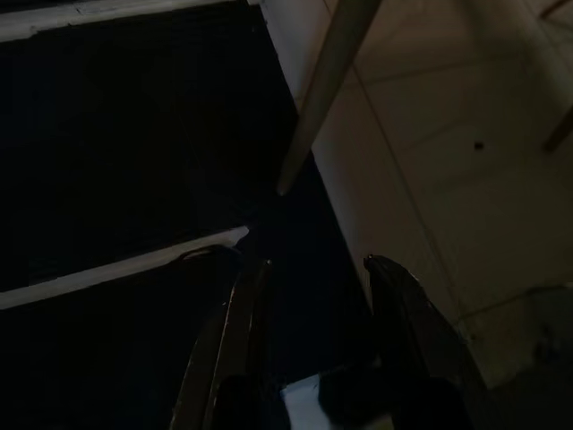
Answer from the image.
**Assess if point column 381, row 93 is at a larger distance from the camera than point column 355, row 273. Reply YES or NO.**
YES

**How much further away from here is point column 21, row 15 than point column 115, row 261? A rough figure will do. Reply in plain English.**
About 8 inches.

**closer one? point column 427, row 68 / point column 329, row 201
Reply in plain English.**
Point column 329, row 201 is closer to the camera.

